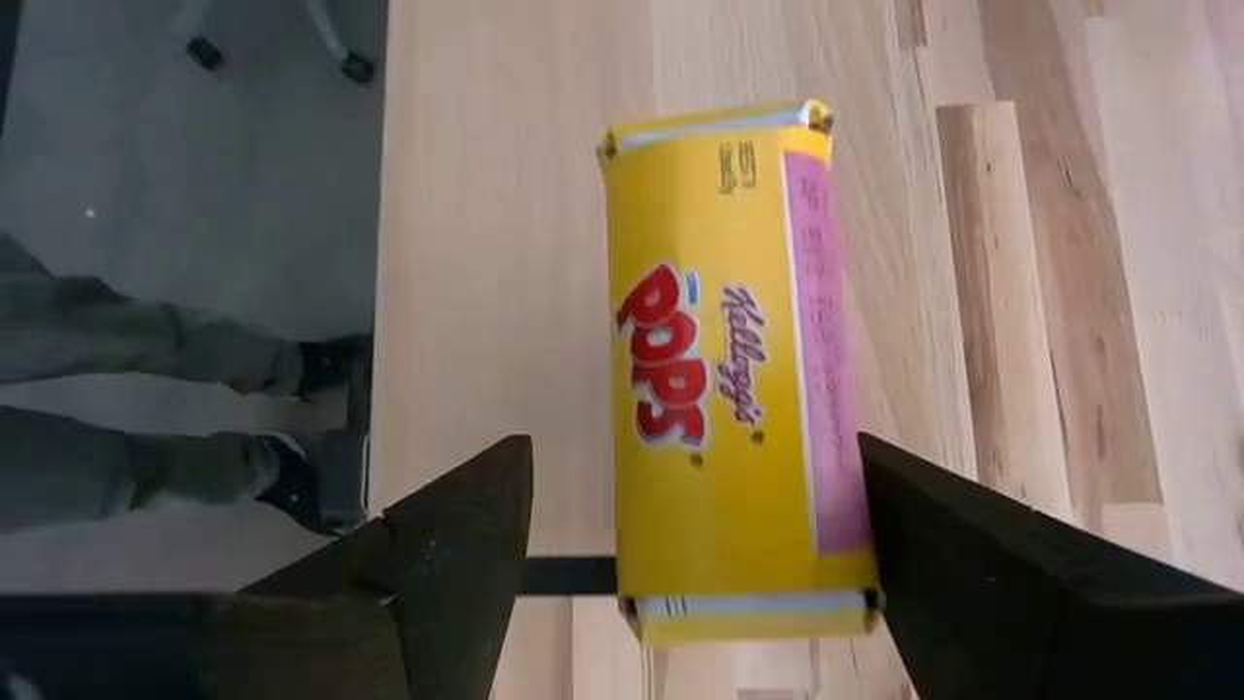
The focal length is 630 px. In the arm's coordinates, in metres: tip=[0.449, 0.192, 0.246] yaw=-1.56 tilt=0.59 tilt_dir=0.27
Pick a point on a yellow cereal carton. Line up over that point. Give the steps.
Yellow cereal carton: pixel (745, 543)
Going straight down, the gripper lands at: (695, 459)
Gap right in the picture ~ 0.008 m
Gap up in the picture ~ -0.012 m
Picture right, in the arm's axes = (cos(yaw), sin(yaw)) = (cos(-1.56), sin(-1.56)) = (0.011, -1.000)
Picture up, in the arm's axes = (-sin(yaw), cos(yaw)) = (1.000, 0.011)
Move = gap right * picture right + gap up * picture up = 0.008 * (0.011, -1.000) + (-0.012) * (1.000, 0.011) = (-0.012, -0.008) m
Target = tip + move = (0.449, 0.192) + (-0.012, -0.008) = (0.437, 0.184) m
Distance to move = sqrt((-0.012)**2 + (-0.008)**2) = 0.014 m
Already lined up (within 0.02 m)? 0.014 < 0.02, so yes
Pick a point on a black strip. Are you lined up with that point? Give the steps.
Black strip: pixel (558, 574)
Going straight down, the gripper lands at: (695, 459)
Gap right in the picture ~ -0.044 m
Gap up in the picture ~ -0.029 m
Picture right, in the arm's axes = (cos(yaw), sin(yaw)) = (cos(-1.56), sin(-1.56)) = (0.011, -1.000)
Picture up, in the arm's axes = (-sin(yaw), cos(yaw)) = (1.000, 0.011)
Move = gap right * picture right + gap up * picture up = -0.044 * (0.011, -1.000) + (-0.029) * (1.000, 0.011) = (-0.029, 0.044) m
Target = tip + move = (0.449, 0.192) + (-0.029, 0.044) = (0.420, 0.236) m
Distance to move = sqrt((-0.029)**2 + 0.044**2) = 0.053 m
Lined up (within 0.02 m)? 0.053 >= 0.02, so no
